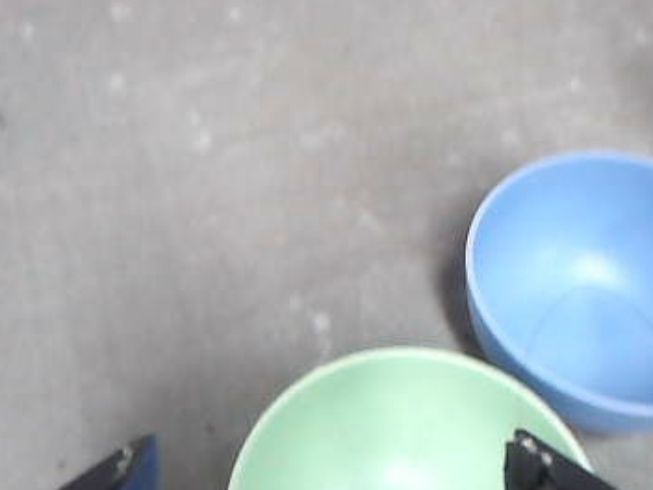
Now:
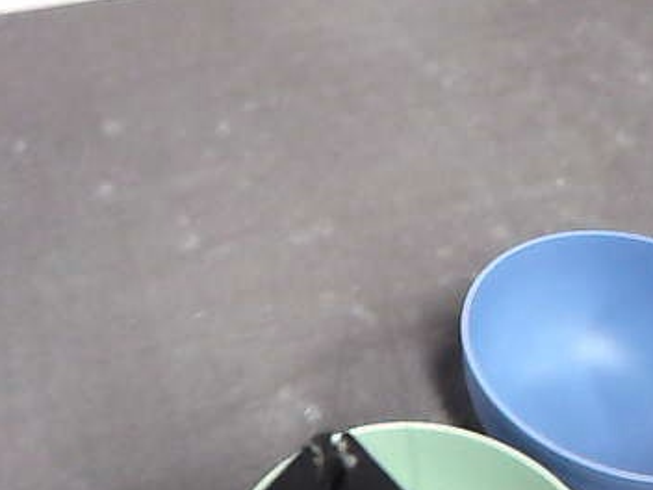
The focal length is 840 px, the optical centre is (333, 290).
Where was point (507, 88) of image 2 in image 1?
out of view
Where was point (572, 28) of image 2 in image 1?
out of view
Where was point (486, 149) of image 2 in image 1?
[502, 45]
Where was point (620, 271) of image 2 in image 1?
[625, 194]
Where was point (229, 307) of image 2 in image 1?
[241, 212]
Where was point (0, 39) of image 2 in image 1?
out of view
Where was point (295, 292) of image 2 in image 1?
[306, 198]
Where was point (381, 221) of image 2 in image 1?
[392, 124]
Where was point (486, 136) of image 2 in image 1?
[503, 30]
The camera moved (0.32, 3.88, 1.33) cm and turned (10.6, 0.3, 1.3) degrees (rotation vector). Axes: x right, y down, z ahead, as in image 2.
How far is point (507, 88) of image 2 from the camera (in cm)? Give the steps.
Match in image 1: out of view, so can't triangulate
Depth ≈ 66.2 cm
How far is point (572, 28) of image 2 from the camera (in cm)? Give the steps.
Match in image 1: out of view, so can't triangulate
Depth ≈ 72.7 cm
